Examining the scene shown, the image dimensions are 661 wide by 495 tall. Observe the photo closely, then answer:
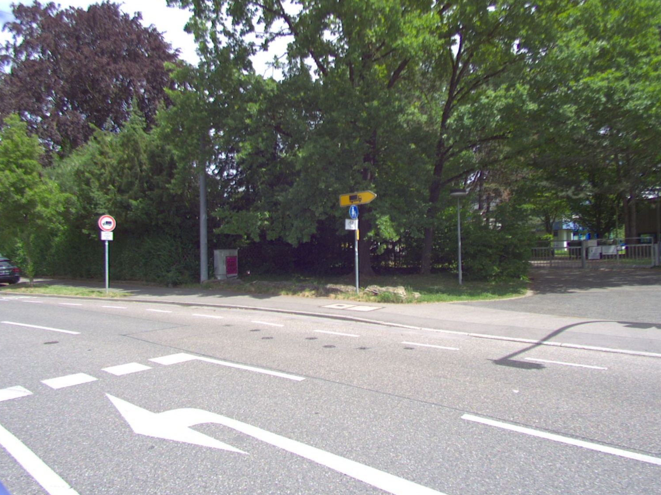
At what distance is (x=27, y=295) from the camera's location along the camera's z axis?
56.4ft

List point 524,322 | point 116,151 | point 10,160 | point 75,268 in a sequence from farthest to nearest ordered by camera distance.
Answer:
point 75,268 > point 116,151 > point 10,160 > point 524,322

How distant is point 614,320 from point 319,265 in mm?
13885

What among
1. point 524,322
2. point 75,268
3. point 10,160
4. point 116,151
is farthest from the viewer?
point 75,268

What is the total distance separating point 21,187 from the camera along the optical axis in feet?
57.9

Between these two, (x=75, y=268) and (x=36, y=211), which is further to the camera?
(x=75, y=268)

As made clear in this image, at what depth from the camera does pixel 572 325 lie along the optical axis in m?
8.84

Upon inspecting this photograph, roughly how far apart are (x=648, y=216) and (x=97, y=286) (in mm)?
42573

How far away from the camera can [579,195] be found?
3120 centimetres

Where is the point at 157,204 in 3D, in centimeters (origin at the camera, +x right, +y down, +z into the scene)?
(-713, -173, 1788)

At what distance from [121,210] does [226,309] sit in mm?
9246

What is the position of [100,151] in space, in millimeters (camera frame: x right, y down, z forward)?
(-10324, -4184, 19338)

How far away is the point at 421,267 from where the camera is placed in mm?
19534

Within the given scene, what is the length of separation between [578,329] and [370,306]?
497cm

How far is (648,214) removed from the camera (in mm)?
38401

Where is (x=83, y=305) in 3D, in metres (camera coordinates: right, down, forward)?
(-7.87, 1.78, 13.76)

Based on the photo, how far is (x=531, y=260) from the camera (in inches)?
729

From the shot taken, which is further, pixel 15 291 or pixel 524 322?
pixel 15 291

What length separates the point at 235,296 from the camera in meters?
14.8

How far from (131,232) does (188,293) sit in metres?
6.31

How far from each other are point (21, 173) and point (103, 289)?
5597 mm

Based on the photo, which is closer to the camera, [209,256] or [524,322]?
[524,322]

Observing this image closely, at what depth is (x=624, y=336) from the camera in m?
7.76
